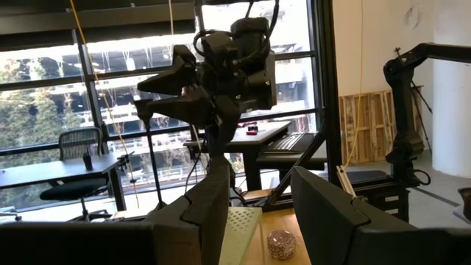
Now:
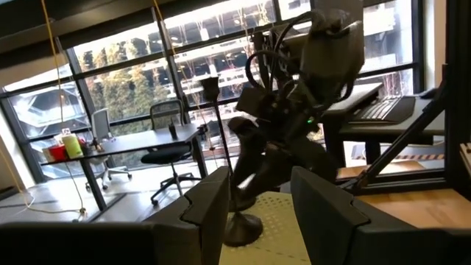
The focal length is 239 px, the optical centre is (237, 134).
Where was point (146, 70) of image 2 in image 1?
[55, 94]
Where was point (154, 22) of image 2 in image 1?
[74, 44]
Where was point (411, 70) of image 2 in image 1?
[314, 114]
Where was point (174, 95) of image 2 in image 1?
[89, 124]
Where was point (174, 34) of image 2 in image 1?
[95, 60]
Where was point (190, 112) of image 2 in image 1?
[108, 143]
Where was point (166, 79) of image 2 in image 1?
[81, 106]
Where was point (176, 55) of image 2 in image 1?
[96, 81]
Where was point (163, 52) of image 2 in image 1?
[81, 76]
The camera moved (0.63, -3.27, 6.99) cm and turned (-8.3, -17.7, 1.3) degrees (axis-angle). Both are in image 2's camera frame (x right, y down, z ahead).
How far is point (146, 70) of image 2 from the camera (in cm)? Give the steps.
Same point in image 1: (55, 94)
Lens distortion: small
With the camera's turn undone = (55, 94) rotated by (8.3, 17.7, -1.3) degrees = (147, 69)
Shift in x = 147 - 146 = 1 px, too small to triangulate
Estimated depth ≈ 345.8 cm
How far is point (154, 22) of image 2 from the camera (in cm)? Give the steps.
Same point in image 1: (74, 44)
Lens distortion: small
With the camera's turn undone = (74, 44) rotated by (8.3, 17.7, -1.3) degrees = (158, 21)
Shift in x = 158 - 154 = 4 px, too small to triangulate
Estimated depth ≈ 323.2 cm
